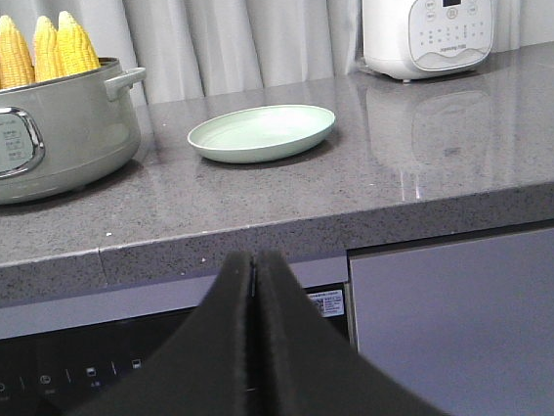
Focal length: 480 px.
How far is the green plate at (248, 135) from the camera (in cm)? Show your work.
Actual span ~ 19.7 cm
Edges: (189, 142), (332, 126)
Apparent span = sqrt((332 - 189)**2 + (142 - 126)**2) = 144 px
Depth = focal length * actual span / apparent span = 480 * 19.7 / 144 = 65.7 cm
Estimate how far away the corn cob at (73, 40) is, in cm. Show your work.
Actual span ~ 4.1 cm
Edges: (58, 45), (88, 37)
Apparent span = sqrt((88 - 58)**2 + (45 - 37)**2) = 31 px
Depth = focal length * actual span / apparent span = 480 * 4.1 / 31 = 63.5 cm
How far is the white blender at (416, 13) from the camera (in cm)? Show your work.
Actual span ~ 22.8 cm
Edges: (362, 13), (491, 13)
Apparent span = 491 - 362 = 129 px
Depth = focal length * actual span / apparent span = 480 * 22.8 / 129 = 84.8 cm
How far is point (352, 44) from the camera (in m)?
1.052
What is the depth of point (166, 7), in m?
1.007
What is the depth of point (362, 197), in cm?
47.0
